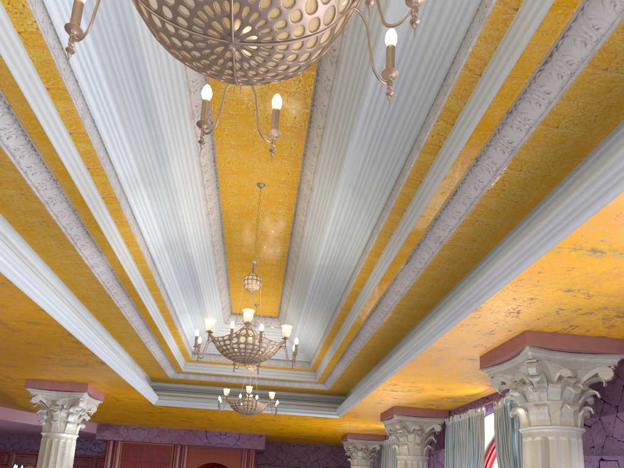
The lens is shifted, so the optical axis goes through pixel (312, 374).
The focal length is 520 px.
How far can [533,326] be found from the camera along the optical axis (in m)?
4.91

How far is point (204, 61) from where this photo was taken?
1637mm

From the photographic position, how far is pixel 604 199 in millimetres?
2864

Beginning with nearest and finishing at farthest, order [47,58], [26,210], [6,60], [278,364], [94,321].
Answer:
[6,60], [47,58], [26,210], [94,321], [278,364]

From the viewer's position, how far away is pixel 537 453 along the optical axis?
5.18m

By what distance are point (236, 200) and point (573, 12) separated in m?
4.31

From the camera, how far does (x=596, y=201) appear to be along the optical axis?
291 cm

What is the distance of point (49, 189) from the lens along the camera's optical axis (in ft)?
13.7

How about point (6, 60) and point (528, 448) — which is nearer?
point (6, 60)

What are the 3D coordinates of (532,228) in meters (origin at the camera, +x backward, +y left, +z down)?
(-3.50, -1.48, -0.98)

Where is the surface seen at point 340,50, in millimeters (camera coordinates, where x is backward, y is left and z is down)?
(-3772, -209, -2342)

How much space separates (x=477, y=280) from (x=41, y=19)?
3447 mm

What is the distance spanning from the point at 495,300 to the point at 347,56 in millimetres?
2168

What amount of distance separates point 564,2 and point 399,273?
3.10 m

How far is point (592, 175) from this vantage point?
287 cm

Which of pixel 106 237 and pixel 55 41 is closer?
pixel 55 41

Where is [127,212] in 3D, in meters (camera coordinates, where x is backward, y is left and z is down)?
(-5.10, 1.80, -1.58)

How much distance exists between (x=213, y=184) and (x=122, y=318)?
8.08 ft

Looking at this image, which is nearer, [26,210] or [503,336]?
[26,210]

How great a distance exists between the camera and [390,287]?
580 cm

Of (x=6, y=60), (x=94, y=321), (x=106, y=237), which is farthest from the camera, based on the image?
(x=94, y=321)

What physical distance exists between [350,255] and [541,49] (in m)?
3.54

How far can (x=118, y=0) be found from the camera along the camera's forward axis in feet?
10.4
